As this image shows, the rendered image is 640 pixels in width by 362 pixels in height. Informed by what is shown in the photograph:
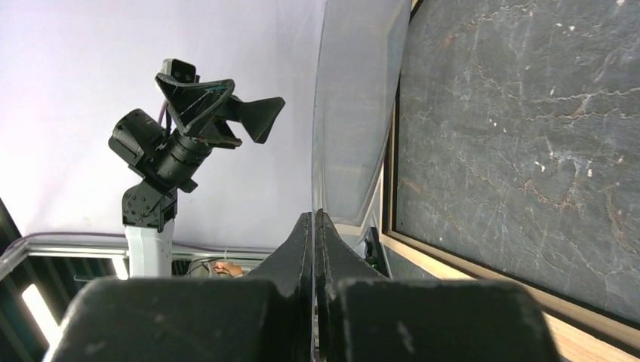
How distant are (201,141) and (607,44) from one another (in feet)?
1.263

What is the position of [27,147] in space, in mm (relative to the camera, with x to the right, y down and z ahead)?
(-690, -82, 767)

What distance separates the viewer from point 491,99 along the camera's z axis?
243mm

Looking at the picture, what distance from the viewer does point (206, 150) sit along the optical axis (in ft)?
1.526

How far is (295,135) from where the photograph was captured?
0.755 metres

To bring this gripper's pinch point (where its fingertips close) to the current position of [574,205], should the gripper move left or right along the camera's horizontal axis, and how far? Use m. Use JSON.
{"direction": "right", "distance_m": 0.132}

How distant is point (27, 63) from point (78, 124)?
0.142 meters

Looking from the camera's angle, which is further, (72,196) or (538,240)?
(72,196)

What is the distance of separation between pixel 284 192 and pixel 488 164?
0.633 metres

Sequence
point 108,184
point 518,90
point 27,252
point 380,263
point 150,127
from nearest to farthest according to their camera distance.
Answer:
point 518,90, point 150,127, point 380,263, point 108,184, point 27,252

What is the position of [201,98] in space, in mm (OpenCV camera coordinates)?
(-140, -100, 388)

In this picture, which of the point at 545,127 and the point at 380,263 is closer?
the point at 545,127

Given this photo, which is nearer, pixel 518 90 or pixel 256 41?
pixel 518 90

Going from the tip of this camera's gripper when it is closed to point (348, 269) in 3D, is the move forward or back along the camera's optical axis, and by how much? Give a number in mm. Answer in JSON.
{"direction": "back", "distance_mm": 67}

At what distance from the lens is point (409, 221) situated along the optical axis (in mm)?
425

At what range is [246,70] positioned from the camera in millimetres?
679

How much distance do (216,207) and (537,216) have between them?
78.2 cm

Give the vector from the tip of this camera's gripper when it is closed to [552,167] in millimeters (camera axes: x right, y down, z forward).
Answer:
(132, -25, 31)

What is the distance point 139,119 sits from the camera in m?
0.466

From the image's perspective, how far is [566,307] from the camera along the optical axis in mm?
158

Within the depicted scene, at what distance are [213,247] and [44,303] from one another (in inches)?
86.49

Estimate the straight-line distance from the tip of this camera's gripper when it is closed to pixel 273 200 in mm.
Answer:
710

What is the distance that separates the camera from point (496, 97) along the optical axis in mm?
237

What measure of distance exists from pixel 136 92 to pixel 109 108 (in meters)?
0.078

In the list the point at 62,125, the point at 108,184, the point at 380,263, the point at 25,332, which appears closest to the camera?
the point at 380,263

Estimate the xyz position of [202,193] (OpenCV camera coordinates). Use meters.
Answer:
(-0.297, 0.029, 0.837)

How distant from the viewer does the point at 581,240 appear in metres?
0.159
